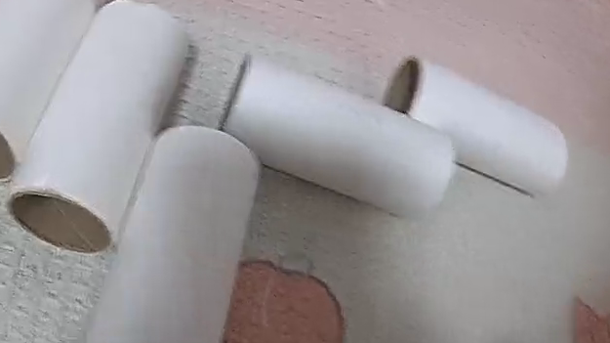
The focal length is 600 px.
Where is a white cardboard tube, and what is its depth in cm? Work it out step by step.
Position in the image: (163, 307)
Opposite edges: (117, 252), (231, 290)
Size in pixels = √((231 - 117)² + (290 - 252)²) = 120 px
Actual size ≈ 3.8 cm
Distance = focal length · actual size / size in pixels = 600 · 3.8 / 120 = 19.0 cm
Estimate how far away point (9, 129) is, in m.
0.181
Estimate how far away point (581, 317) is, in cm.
28.7
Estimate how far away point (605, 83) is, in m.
0.377
